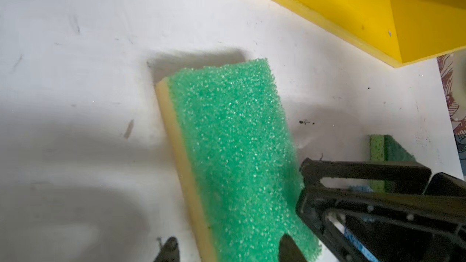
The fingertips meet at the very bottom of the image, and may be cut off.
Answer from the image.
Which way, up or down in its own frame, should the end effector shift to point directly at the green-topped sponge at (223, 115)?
up
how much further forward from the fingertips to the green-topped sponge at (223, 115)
approx. 47 millimeters
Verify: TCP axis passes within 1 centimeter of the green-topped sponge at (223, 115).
no
